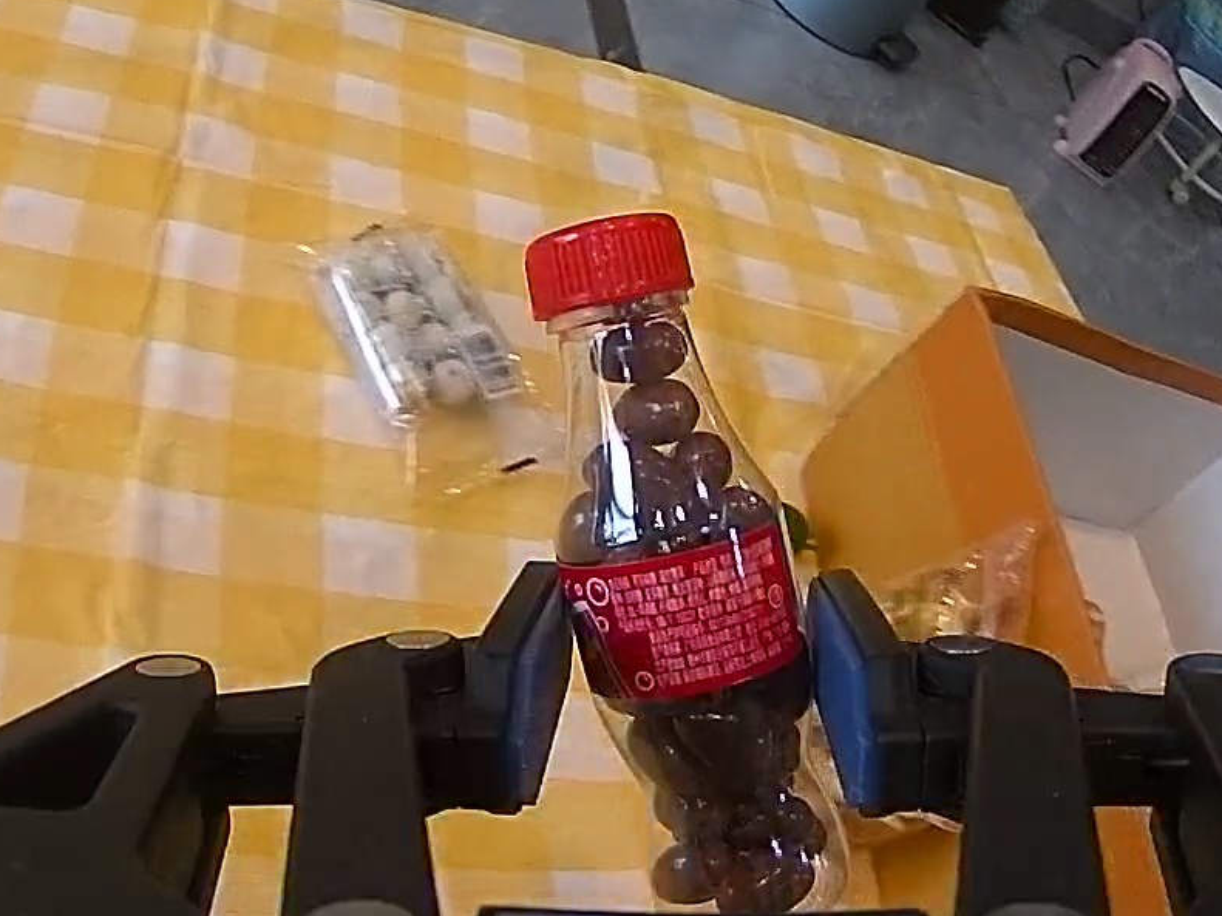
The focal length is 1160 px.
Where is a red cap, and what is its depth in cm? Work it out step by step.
Pixel: (604, 261)
Opposite edges: (525, 279), (685, 245)
Span in pixels = √((685 - 525)² + (279 - 245)²) = 164 px
Actual span ≈ 2.1 cm
Distance = focal length · actual span / span in pixels = 1160 · 2.1 / 164 = 14.9 cm
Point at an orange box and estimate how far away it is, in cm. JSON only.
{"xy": [1188, 513], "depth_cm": 51.6}
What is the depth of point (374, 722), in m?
0.087
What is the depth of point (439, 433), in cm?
36.8
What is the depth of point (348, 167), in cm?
43.6
